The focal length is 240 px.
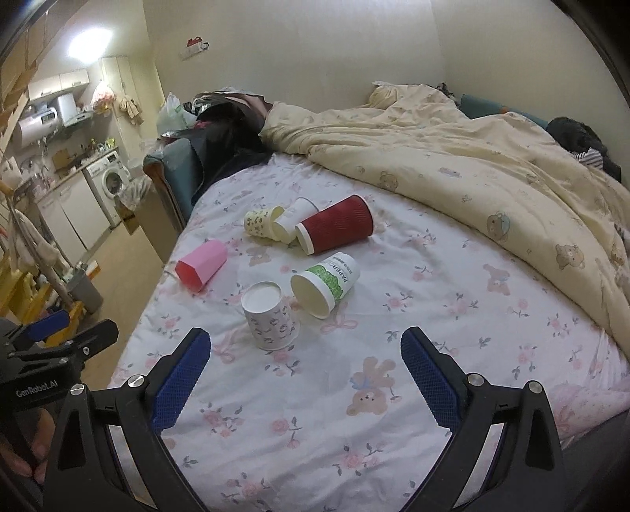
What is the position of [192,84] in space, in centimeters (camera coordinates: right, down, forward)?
(-80.3, -126.1, 124.3)

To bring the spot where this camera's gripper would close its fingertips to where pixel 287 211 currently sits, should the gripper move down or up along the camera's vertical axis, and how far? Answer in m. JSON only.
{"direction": "up", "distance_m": 0.133}

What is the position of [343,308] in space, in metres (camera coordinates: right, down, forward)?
(0.054, 0.065, 0.337)

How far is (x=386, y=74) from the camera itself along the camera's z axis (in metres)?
1.19

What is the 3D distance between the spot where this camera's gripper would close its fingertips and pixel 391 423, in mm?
171

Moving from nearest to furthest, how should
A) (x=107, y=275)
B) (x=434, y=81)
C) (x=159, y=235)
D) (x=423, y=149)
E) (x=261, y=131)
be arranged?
(x=423, y=149), (x=159, y=235), (x=261, y=131), (x=434, y=81), (x=107, y=275)

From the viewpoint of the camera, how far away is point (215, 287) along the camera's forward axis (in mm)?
408

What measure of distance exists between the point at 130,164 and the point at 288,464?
1162mm

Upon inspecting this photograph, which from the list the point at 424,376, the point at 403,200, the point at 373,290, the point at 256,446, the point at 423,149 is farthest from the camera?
the point at 423,149

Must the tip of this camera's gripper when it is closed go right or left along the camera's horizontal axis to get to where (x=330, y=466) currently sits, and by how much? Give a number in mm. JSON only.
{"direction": "right", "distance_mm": 23}

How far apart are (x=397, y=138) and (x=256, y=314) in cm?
74.2

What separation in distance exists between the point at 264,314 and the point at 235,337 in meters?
0.09

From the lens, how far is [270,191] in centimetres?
64.8

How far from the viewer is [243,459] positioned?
0.18 meters

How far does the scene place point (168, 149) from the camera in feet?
1.82

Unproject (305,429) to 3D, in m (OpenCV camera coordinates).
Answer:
(0.000, 0.178, 0.213)

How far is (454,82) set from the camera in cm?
104.8

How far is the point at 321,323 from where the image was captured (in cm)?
32.5

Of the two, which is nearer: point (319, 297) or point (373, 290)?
point (319, 297)

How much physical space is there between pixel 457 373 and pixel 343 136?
79.3 cm

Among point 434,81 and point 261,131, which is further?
point 434,81

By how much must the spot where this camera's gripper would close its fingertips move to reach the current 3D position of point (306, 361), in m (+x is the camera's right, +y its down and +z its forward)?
(0.001, 0.087, 0.154)

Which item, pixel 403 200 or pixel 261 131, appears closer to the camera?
pixel 403 200

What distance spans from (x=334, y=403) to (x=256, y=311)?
0.14 metres

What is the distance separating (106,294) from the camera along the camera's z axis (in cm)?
122.8

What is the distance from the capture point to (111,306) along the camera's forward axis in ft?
3.70

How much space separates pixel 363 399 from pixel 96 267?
220.1 cm
